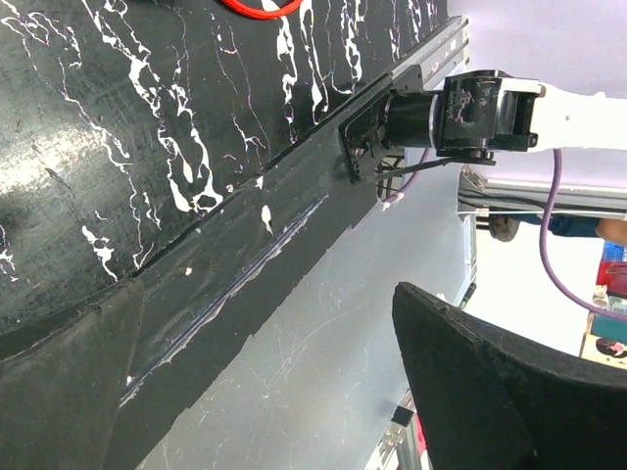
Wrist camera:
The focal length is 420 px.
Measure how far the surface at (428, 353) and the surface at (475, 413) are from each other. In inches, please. Approximately 1.0 in.
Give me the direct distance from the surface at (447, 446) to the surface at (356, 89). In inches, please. Approximately 15.7 in.
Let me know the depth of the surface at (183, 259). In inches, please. Approximately 11.6 in.
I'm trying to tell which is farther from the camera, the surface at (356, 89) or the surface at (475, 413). The surface at (356, 89).
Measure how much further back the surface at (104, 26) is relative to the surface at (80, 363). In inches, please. Approximately 4.9 in.
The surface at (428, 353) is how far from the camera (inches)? Approximately 4.7 in.
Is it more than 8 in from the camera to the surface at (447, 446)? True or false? False.
